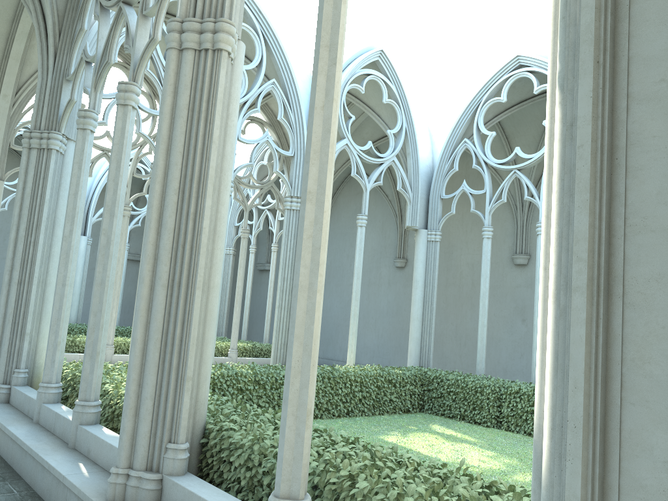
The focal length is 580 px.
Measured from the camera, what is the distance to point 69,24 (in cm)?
821

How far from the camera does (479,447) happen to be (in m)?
8.70

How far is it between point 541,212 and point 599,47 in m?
10.3

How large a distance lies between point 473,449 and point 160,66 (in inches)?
302

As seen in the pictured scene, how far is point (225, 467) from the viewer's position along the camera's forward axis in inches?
169

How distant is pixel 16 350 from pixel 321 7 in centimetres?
654

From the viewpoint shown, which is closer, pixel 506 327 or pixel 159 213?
pixel 159 213

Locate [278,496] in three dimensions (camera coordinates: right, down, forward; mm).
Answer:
(-304, 1338, 3150)

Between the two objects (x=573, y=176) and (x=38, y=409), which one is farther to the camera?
(x=38, y=409)

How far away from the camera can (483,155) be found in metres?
12.8

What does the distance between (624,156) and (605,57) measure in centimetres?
33

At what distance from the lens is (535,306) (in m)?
11.3

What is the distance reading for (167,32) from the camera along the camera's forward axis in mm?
4659

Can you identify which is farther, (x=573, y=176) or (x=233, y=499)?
(x=233, y=499)

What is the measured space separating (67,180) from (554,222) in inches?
309

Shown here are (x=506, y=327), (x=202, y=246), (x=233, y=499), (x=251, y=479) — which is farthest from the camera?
(x=506, y=327)

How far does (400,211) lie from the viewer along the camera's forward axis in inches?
785

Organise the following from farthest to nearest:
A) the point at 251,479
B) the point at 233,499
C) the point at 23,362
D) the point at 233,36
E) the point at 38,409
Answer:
the point at 23,362, the point at 38,409, the point at 233,36, the point at 251,479, the point at 233,499

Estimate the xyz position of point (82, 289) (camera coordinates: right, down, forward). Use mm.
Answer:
(-9139, 1434, 21024)

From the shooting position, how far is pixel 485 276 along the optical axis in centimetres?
1235

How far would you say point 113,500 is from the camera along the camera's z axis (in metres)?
4.17

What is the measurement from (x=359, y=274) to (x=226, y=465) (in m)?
8.05

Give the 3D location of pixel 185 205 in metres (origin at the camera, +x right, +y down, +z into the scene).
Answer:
(-1.14, -0.34, 4.43)
